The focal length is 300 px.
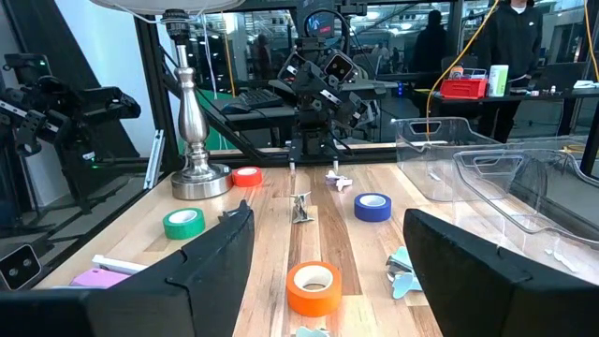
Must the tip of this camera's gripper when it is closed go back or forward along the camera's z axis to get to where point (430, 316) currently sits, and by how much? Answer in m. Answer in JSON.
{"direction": "forward", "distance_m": 0.199}

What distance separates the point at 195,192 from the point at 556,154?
25.37 inches

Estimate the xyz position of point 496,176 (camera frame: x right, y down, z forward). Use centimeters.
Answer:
(33.3, 1.2, 51.8)

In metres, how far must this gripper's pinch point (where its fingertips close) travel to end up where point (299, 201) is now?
0.443

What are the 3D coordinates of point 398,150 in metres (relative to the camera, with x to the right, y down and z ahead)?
(0.230, -0.046, 0.736)

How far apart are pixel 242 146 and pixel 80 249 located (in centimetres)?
40.1

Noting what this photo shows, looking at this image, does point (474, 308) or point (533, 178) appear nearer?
point (474, 308)

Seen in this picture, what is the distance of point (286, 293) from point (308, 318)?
0.118ft

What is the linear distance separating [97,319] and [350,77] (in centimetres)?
61.1

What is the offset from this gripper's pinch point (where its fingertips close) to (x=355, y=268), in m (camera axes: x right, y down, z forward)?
(0.055, 0.108, 0.277)

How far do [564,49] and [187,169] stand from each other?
372.5 cm

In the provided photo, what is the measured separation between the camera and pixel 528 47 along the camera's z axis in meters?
2.485

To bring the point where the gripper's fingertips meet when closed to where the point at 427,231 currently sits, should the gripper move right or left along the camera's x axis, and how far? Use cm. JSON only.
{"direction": "right", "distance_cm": 2.6}

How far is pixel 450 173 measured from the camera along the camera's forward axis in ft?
1.720

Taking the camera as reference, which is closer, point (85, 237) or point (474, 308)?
point (474, 308)

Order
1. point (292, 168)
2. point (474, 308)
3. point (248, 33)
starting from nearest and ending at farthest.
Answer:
point (474, 308) < point (292, 168) < point (248, 33)

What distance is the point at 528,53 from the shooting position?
2.488 meters

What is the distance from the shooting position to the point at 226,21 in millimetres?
2925

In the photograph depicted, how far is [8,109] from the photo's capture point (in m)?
0.619

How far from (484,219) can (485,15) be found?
9.386ft

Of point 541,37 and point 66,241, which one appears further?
point 541,37

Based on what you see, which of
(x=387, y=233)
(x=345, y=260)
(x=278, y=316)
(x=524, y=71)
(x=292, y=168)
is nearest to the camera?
(x=278, y=316)

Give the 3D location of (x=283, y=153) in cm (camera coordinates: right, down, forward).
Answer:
(-5.7, -4.4, 82.7)

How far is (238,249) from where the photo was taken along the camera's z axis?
3.37 inches

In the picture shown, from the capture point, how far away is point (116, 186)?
728 millimetres

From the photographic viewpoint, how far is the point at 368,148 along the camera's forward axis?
843 mm

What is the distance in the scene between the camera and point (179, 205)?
23.29 inches
